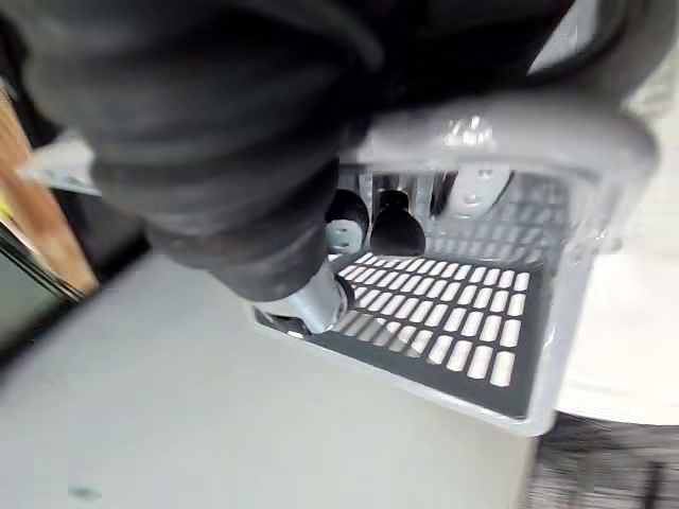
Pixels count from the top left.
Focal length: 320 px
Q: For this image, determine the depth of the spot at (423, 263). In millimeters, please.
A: 369 millimeters
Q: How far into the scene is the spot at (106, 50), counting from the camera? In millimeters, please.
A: 42 millimeters
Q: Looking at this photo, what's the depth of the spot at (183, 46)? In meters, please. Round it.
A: 0.04 meters
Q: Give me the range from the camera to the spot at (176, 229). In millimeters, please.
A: 67 millimeters
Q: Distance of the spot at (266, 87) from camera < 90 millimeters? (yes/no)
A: Yes
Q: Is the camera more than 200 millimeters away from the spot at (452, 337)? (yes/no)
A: Yes
